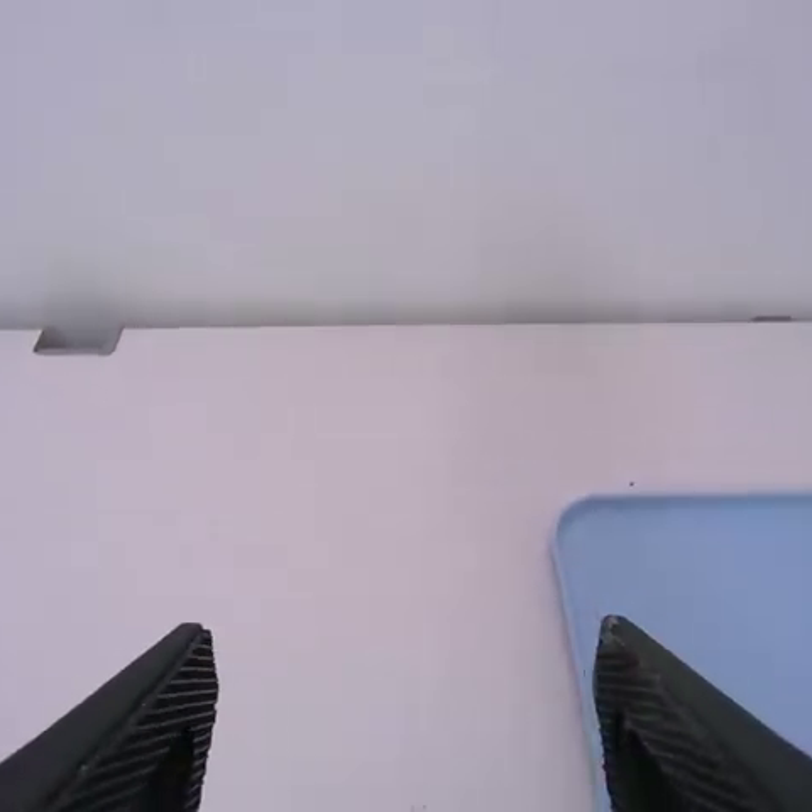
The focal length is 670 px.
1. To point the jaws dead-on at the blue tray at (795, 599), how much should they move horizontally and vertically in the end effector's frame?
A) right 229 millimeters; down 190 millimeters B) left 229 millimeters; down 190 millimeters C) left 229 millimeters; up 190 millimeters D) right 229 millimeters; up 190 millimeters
A
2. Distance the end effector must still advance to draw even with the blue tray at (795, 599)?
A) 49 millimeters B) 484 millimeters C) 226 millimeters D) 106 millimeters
C
